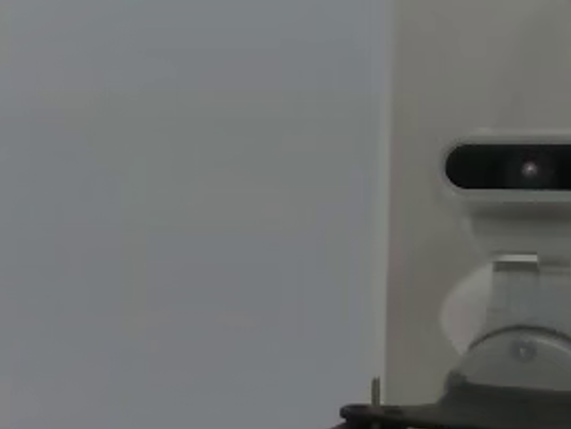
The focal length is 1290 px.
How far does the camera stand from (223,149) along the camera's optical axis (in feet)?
2.748

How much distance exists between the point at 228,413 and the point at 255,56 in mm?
231

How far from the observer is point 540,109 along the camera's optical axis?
7.355 ft

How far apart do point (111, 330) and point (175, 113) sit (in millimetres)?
149

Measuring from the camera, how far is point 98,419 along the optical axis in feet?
2.783

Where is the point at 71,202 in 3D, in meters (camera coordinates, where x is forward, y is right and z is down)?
(0.848, -0.142, -0.008)

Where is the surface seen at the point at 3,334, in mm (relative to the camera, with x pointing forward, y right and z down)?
(854, -188, 81)

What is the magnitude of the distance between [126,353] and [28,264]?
0.088 meters

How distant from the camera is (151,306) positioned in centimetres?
84.4

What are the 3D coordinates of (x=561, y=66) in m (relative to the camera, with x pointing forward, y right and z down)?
(2.238, 0.457, -0.248)

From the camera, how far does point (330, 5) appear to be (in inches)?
32.71

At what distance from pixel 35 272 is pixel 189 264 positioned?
4.14 inches

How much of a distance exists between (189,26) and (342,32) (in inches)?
3.88

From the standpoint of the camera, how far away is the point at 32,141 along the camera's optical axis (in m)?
0.850

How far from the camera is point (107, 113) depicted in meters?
0.845

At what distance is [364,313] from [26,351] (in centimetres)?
22.4

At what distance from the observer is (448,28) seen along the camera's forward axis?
7.384 ft

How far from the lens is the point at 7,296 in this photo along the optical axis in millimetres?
853
